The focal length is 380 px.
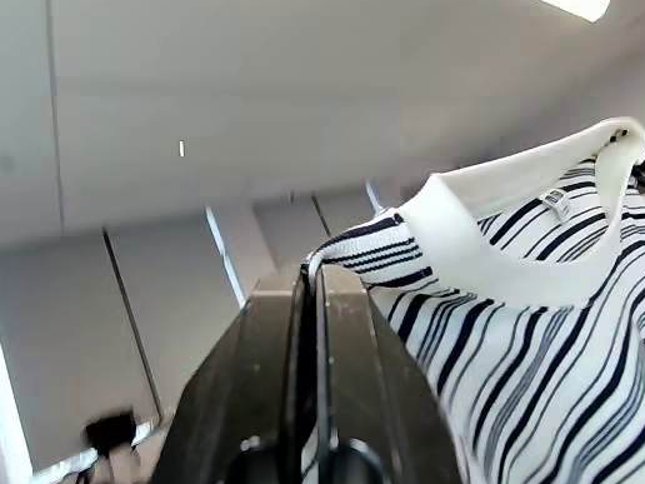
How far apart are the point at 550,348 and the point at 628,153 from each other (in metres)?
0.113

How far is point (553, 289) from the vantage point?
15.3 cm

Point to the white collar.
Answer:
[509,250]

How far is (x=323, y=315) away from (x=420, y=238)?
5.8 cm

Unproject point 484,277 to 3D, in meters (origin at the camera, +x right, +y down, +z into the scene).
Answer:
(0.055, 0.012, 0.128)

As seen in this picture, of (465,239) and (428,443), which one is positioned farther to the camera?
(465,239)

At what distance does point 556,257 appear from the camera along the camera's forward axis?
0.576 ft

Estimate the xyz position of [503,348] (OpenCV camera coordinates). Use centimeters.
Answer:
(7.0, 4.1, 14.6)

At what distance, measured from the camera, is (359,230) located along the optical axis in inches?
4.60

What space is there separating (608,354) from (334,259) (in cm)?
15.2

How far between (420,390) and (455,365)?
3.51 inches

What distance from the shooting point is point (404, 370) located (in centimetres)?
6.1

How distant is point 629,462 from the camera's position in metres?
0.167

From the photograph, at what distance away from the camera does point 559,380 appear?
0.164 meters

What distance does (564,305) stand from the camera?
0.162m

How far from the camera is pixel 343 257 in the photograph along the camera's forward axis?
0.109 metres

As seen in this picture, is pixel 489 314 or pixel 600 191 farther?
pixel 600 191

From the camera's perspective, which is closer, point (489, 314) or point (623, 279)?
point (489, 314)
